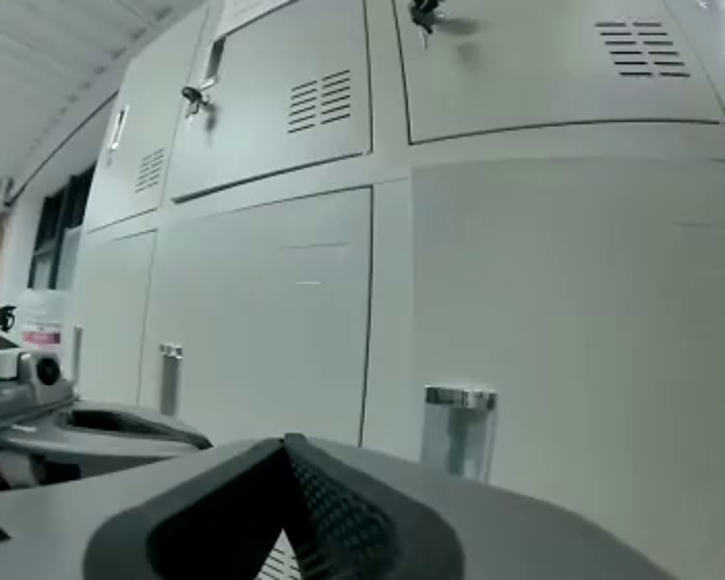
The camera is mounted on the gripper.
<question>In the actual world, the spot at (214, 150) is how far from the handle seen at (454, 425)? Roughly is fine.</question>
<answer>14 inches.</answer>
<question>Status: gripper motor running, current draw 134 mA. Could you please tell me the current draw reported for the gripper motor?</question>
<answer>The gripper motor's reported current draw is 134 mA.</answer>
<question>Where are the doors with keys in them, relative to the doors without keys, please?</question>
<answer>Above them</answer>
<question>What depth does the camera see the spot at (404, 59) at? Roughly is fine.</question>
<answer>10 inches.</answer>
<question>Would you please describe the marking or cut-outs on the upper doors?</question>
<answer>The upper doors have groups of short, dark horizontal vent slots arranged in two columns.</answer>
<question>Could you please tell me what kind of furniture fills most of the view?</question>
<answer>Pale metal cabinets or lockers</answer>
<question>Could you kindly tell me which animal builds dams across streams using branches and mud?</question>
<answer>The beaver</answer>
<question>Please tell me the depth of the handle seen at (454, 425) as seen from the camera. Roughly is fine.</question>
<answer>8 inches.</answer>
